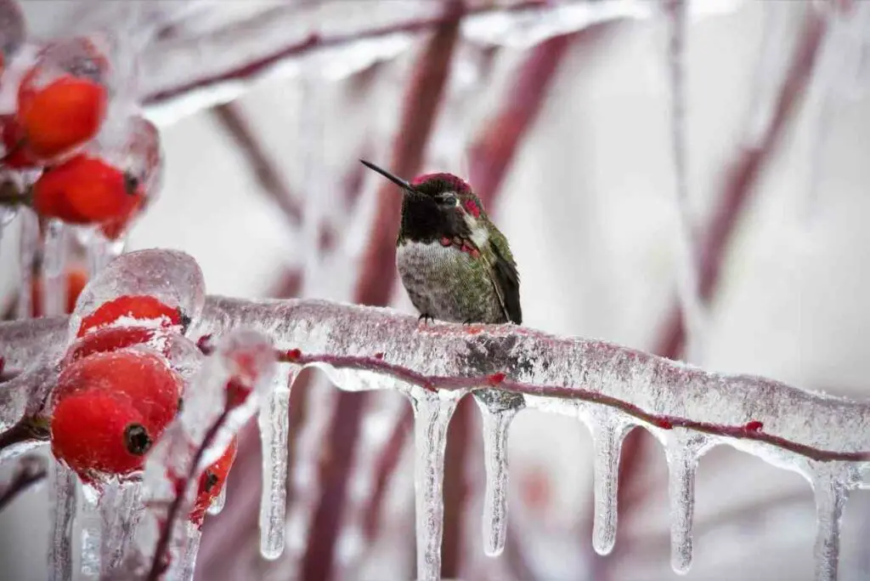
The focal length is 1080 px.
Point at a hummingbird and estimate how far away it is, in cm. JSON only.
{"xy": [452, 253], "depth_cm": 33.2}
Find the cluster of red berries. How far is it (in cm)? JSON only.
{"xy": [123, 395], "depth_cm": 23.3}
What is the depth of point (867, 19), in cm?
40.5
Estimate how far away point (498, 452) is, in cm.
28.1
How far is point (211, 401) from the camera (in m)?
0.215
